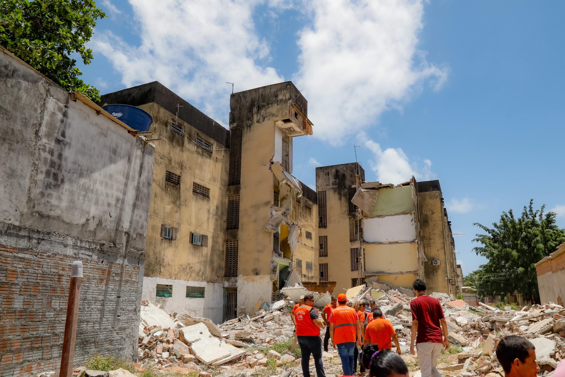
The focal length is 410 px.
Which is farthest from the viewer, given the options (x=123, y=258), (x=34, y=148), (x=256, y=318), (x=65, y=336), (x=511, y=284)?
(x=511, y=284)

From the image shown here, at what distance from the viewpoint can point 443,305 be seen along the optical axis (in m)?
19.6

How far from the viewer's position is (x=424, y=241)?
32156 millimetres

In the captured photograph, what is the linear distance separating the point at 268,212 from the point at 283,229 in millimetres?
3221

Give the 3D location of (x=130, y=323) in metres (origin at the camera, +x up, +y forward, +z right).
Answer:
(-2.87, 8.73, -3.22)

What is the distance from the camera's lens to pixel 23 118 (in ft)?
21.6

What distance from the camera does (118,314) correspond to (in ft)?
27.4

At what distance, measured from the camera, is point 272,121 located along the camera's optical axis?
877 inches

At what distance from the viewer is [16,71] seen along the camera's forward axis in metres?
6.53

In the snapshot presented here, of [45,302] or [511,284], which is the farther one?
[511,284]

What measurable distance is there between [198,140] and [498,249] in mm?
22706

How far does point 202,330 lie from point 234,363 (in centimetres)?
150

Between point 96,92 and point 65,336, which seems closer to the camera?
point 65,336

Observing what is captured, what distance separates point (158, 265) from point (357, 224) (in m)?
16.0

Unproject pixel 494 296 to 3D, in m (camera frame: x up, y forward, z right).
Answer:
(-8.08, 30.80, 15.89)

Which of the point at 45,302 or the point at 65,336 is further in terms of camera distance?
the point at 45,302

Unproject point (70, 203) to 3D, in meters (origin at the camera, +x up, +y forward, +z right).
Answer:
(-0.27, 7.43, -3.83)

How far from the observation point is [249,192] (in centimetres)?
2170

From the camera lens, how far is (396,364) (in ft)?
7.11

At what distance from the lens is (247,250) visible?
2108 cm

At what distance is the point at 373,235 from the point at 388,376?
995 inches

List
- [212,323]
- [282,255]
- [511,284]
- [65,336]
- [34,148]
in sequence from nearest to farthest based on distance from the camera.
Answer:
[65,336], [34,148], [212,323], [282,255], [511,284]

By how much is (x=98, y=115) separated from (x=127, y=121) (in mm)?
1318
